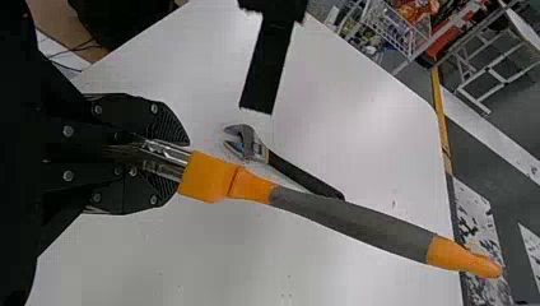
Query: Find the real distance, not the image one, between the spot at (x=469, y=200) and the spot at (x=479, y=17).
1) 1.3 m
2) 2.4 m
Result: 2
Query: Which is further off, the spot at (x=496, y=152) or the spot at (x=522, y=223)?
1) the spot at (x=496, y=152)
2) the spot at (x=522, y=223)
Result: 1
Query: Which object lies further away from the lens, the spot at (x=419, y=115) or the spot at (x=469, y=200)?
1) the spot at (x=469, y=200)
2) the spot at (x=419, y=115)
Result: 1
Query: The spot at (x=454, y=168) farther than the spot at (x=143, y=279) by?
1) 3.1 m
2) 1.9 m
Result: 2
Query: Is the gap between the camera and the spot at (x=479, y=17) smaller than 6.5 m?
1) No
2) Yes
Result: 2
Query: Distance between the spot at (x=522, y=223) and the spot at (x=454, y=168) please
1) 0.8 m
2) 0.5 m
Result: 1
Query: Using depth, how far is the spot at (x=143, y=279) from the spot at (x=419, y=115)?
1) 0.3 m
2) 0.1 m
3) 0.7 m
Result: 3
